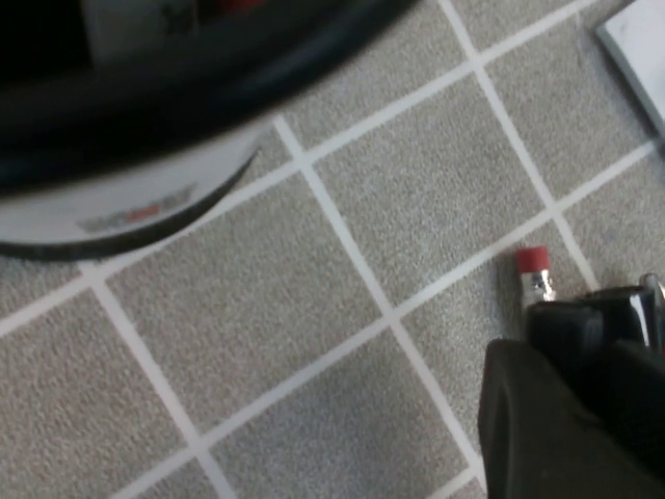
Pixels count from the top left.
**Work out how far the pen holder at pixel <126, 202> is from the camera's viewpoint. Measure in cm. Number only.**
7.0

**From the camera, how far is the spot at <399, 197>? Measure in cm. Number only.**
13.9

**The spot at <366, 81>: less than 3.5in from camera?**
Nope

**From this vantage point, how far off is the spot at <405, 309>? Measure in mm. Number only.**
137

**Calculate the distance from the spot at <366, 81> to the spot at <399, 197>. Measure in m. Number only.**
0.026

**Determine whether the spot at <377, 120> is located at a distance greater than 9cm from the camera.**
Yep

